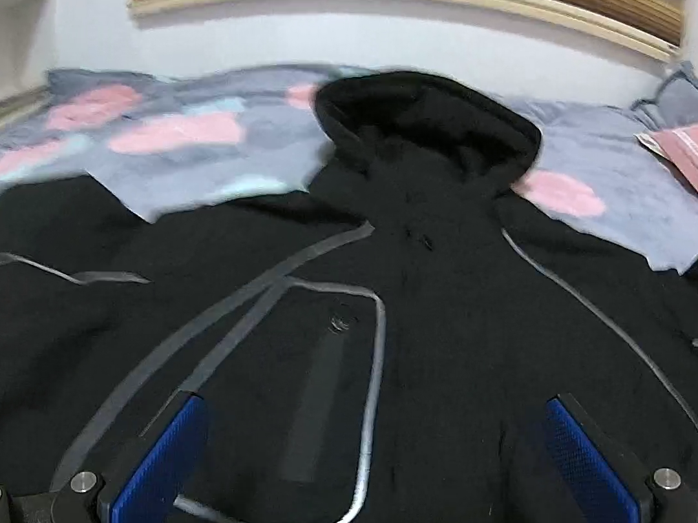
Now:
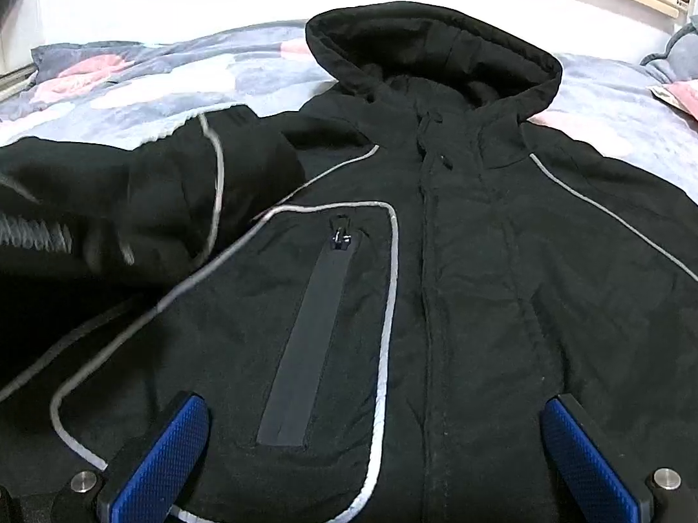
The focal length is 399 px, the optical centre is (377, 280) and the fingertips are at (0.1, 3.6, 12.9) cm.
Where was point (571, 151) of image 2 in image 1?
[542, 227]
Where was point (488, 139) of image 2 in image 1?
[467, 219]
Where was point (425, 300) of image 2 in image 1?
[402, 380]
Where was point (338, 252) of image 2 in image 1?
[335, 334]
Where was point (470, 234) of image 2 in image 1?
[447, 315]
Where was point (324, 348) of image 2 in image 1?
[325, 414]
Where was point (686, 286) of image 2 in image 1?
[626, 355]
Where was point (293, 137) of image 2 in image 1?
[300, 215]
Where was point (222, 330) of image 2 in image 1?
[246, 391]
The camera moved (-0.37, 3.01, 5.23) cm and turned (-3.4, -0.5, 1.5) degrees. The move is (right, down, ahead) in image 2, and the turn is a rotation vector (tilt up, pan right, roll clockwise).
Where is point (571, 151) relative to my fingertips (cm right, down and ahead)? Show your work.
In image 1: (542, 227)
Lens distortion: too large to triangulate
Depth ≈ 27.8 cm
Right of the camera ≈ 15.4 cm
Down from the camera ≈ -10.2 cm
From the fingertips = (right, down, depth) - fingertips = (15.4, -10.2, 27.8) - (0.1, 3.6, 12.9) = (15.3, -13.8, 14.9) cm
Between the fingers? no
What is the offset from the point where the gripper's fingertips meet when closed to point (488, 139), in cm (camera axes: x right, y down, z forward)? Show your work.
In image 1: (467, 219)
Lens distortion: too large to triangulate
Depth ≈ 28.4 cm
Right of the camera ≈ 8.5 cm
Down from the camera ≈ -10.8 cm
From the fingertips = (right, down, depth) - fingertips = (8.5, -10.8, 28.4) - (0.1, 3.6, 12.9) = (8.4, -14.4, 15.5) cm
Between the fingers? no
